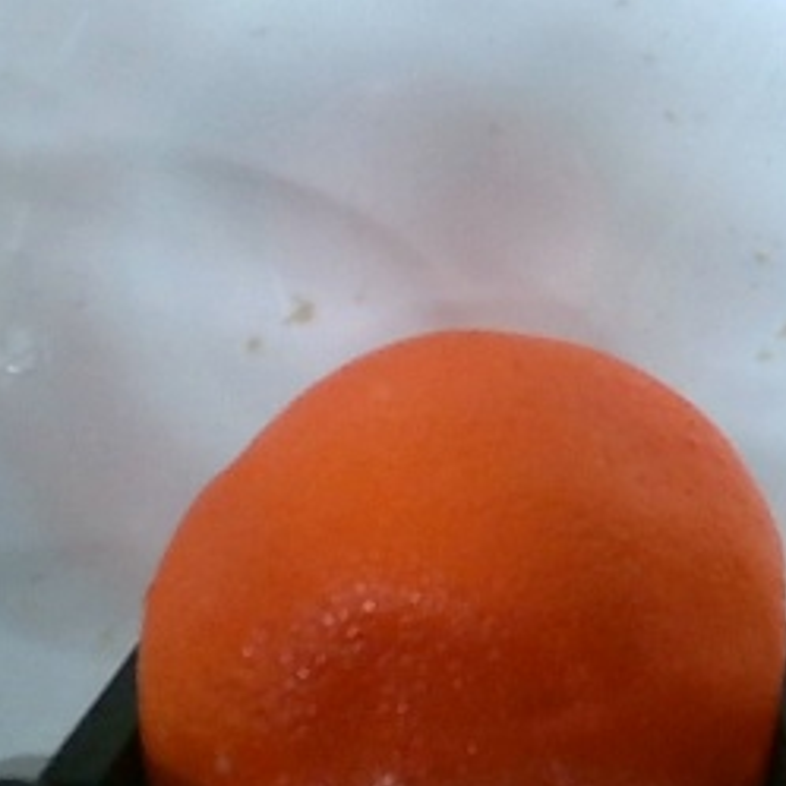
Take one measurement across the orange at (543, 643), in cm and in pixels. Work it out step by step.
Actual size ≈ 7.0 cm
Edge pixels: (143, 643), (784, 643)
Size in pixels = 784 − 143 = 641 px
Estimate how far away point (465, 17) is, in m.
0.160
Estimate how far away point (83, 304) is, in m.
0.166
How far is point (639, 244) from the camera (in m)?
0.175
